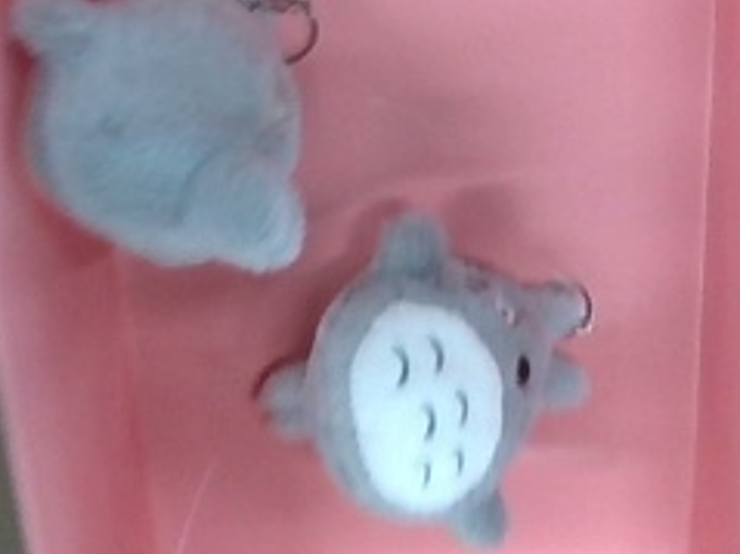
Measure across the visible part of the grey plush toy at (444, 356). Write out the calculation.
Real size ≈ 8.9 cm
Edge pixels: (359, 501), (493, 274)
Apparent size = √((493 − 359)² + (501 − 274)²) = 264 px
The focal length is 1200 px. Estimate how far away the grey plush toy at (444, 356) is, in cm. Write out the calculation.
Depth = focal length × real size / apparent size = 1200 × 8.9 / 264 = 40.5 cm
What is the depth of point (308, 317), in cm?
45.4
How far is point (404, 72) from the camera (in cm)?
42.2
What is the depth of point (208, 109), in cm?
35.6
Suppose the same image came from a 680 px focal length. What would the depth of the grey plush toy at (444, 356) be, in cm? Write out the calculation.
Depth = focal length × real size / apparent size = 680 × 8.9 / 264 = 22.9 cm
